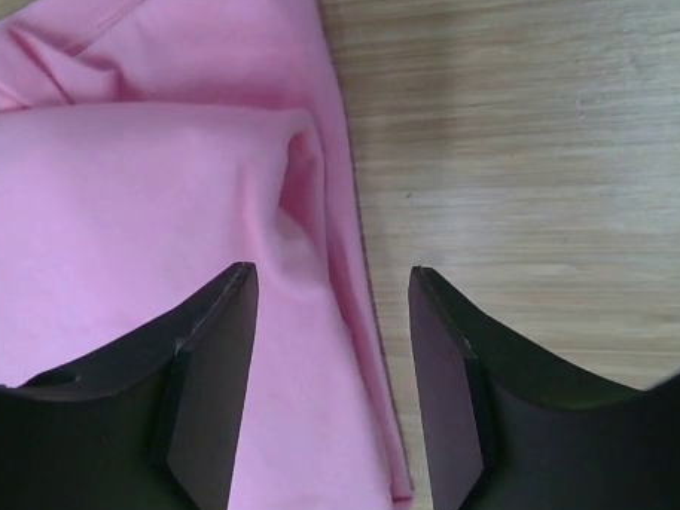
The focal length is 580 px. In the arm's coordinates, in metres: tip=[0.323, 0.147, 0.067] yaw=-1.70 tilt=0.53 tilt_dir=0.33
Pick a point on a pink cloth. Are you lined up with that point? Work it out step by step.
Pink cloth: pixel (174, 149)
Going straight down, the gripper lands at: (372, 201)
Offset right in the image: about -0.054 m
Offset up in the image: about 0.023 m
Image right, in the arm's axes = (cos(yaw), sin(yaw)) = (cos(-1.70), sin(-1.70)) = (-0.129, -0.992)
Image up, in the arm's axes = (-sin(yaw), cos(yaw)) = (0.992, -0.129)
Move = offset right * image right + offset up * image up = -0.054 * (-0.129, -0.992) + 0.023 * (0.992, -0.129) = (0.030, 0.051) m
Goal = tip + move = (0.323, 0.147) + (0.030, 0.051) = (0.353, 0.198) m
Distance to move = sqrt(0.030^2 + 0.051^2) = 0.059 m
Lined up (within 0.02 m)? 0.059 >= 0.02, so no
